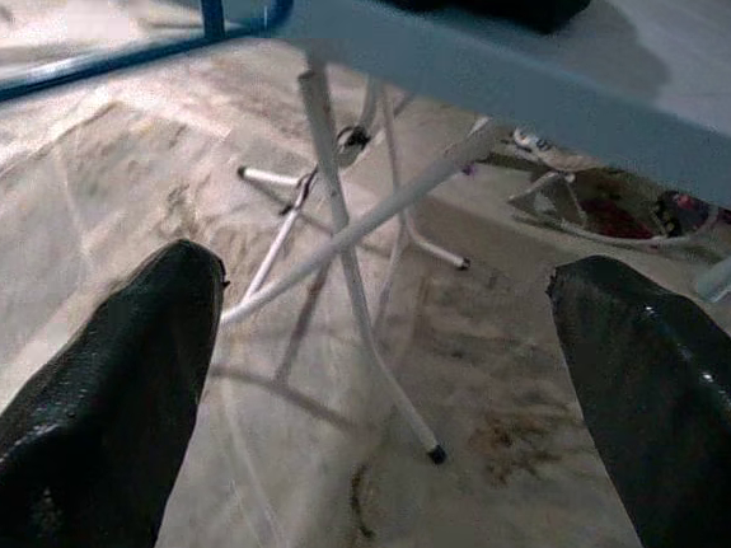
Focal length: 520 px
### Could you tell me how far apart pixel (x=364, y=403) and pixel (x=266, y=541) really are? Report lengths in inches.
Best guess: 11.1in.

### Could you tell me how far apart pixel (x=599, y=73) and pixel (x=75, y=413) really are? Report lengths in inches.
Best guess: 12.9in.

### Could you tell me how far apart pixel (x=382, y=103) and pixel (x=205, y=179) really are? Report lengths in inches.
Best guess: 20.5in.

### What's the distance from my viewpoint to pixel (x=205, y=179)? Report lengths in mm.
Close to 1217mm.

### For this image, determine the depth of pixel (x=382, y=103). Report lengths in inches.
Estimated at 35.7in.

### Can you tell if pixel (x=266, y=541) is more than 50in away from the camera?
Nope.

